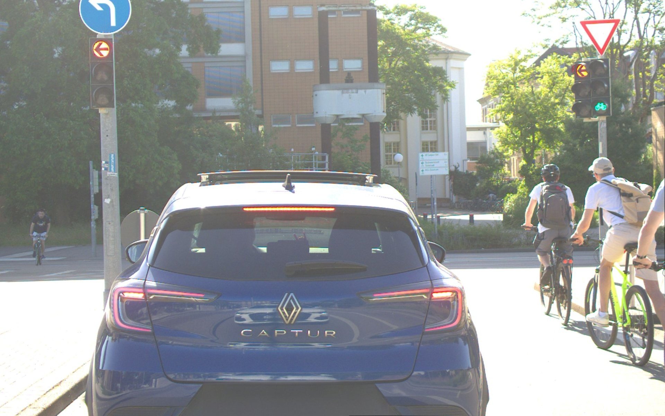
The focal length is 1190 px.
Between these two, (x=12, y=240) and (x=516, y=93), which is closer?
(x=12, y=240)

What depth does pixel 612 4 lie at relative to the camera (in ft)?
228

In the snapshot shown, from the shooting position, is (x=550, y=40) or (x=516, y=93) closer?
(x=550, y=40)

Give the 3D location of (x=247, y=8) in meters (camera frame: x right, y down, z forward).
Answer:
(-5.57, -12.96, 79.53)

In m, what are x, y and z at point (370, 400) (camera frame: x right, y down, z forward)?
(0.17, 0.81, 4.92)

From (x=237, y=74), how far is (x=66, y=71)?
2928cm

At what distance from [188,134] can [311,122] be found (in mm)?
18640

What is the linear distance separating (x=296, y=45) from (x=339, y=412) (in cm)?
7547

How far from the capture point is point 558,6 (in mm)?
69903

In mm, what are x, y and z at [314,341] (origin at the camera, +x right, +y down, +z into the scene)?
(-63, 557, 4847)

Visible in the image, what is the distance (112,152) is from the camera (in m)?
53.0

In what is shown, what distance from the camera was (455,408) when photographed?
4.90 m

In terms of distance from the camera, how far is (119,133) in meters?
52.4

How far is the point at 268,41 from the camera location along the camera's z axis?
7948 cm

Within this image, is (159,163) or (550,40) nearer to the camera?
(159,163)

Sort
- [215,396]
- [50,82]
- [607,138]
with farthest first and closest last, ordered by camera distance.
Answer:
[50,82]
[607,138]
[215,396]

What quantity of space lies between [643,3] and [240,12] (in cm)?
2726

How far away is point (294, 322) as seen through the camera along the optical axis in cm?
474

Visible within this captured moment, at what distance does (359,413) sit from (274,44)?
248 ft

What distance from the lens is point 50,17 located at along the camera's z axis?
164ft

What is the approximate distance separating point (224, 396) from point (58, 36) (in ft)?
154

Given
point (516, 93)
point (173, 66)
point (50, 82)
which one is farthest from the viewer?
point (516, 93)

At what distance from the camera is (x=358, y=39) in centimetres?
7959
